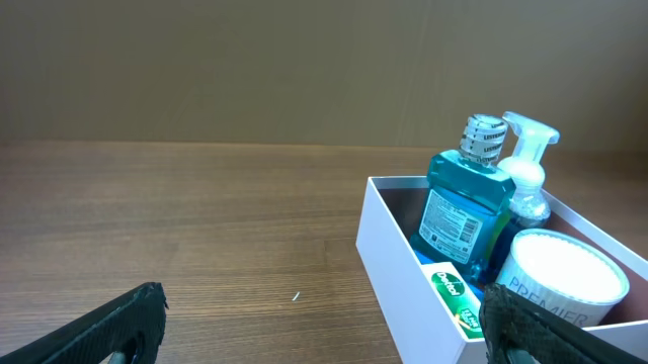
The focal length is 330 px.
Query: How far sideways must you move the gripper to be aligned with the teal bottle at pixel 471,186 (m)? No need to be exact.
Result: right 0.13
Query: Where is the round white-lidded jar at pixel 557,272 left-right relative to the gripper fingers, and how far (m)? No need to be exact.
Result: right 0.18
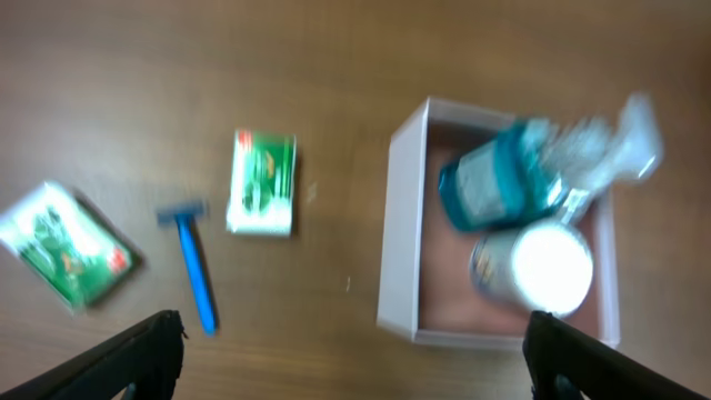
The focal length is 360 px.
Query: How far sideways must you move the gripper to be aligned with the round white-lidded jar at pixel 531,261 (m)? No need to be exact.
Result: right 0.16
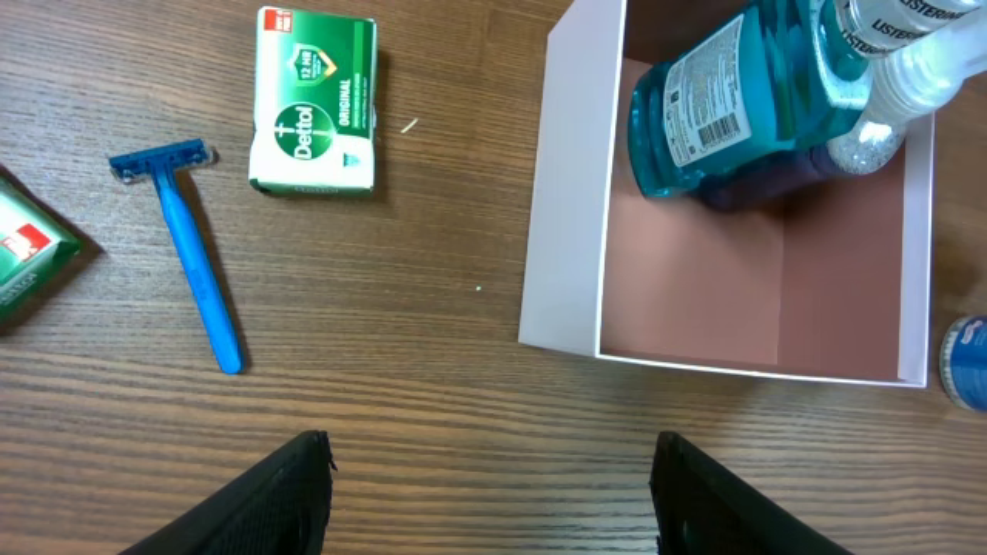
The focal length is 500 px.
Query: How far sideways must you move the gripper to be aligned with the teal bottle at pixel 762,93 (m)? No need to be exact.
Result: right 0.12
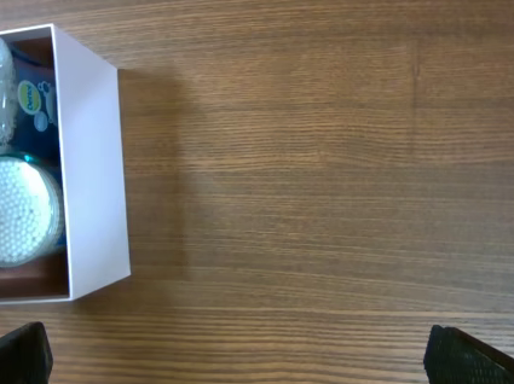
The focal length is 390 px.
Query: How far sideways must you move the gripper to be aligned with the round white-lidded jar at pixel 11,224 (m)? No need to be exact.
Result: left 0.17
